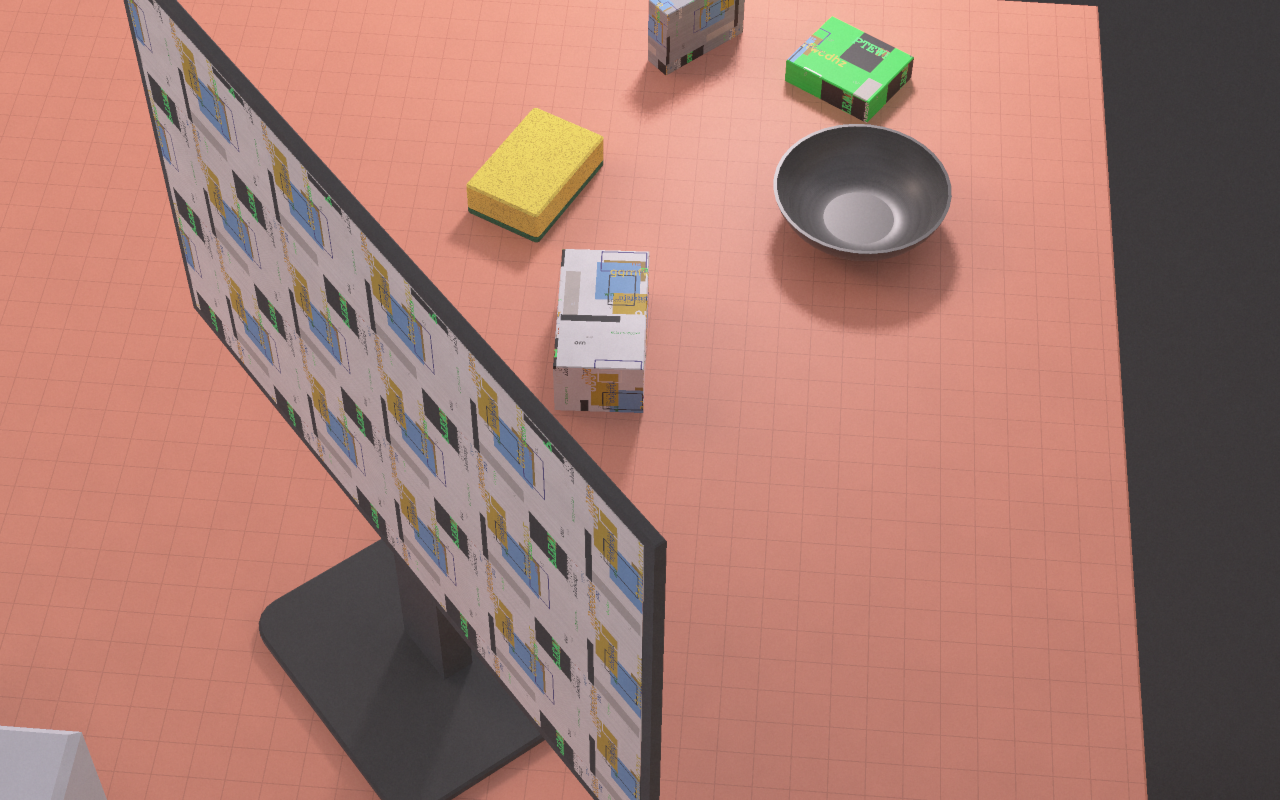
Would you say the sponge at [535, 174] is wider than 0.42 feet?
no

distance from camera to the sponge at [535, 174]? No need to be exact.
6 feet

